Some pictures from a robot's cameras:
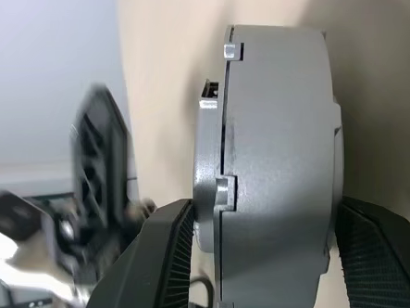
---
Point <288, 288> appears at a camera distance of 94 mm.
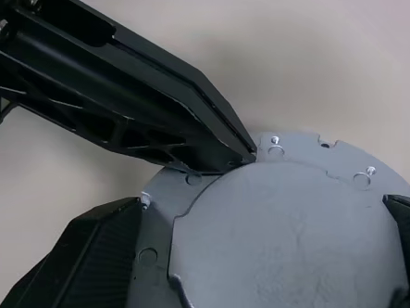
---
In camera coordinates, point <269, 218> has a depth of 92 mm.
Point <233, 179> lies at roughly 98 mm from the camera.
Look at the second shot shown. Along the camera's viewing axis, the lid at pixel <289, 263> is 84 mm out.
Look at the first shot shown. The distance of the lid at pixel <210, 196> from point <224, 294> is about 29 mm.
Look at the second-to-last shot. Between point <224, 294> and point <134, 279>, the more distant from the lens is point <224, 294>.
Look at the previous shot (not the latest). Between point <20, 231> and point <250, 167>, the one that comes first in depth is point <250, 167>.
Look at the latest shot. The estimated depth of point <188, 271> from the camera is 85 mm.
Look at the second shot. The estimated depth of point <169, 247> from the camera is 90 mm.
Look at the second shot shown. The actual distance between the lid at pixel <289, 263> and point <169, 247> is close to 29 mm.
